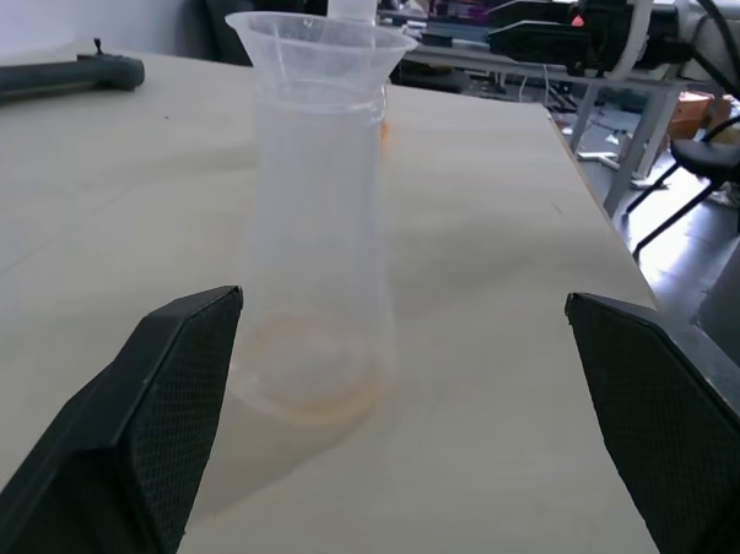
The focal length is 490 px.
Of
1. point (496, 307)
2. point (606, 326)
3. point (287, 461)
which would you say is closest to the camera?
point (606, 326)

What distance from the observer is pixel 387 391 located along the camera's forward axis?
0.732 feet

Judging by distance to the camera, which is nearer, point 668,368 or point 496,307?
point 668,368

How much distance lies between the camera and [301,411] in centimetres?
20.7

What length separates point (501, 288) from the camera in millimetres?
307

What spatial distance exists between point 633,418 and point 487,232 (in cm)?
30.5

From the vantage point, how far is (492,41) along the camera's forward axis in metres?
0.35

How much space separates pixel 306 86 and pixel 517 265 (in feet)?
0.77

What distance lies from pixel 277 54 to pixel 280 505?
0.15 m

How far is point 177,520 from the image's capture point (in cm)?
6.9

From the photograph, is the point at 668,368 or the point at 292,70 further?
the point at 292,70

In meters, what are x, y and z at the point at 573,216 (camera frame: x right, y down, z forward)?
(0.178, -0.053, 0.424)

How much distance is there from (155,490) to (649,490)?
7.1cm

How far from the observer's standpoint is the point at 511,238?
1.216 ft

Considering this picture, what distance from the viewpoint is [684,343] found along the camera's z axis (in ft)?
0.23

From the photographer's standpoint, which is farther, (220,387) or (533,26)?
(533,26)

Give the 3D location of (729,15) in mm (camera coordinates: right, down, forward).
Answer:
(240, -175, 319)

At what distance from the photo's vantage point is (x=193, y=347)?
0.07m

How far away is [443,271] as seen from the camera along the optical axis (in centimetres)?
31.5

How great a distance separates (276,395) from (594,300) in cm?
15.6

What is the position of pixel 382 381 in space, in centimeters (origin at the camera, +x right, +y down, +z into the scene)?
(0.6, 4.9, 22.8)

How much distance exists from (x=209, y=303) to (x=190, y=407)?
0.76 inches

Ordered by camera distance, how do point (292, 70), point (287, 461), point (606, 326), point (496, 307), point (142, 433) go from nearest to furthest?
point (142, 433)
point (606, 326)
point (292, 70)
point (287, 461)
point (496, 307)
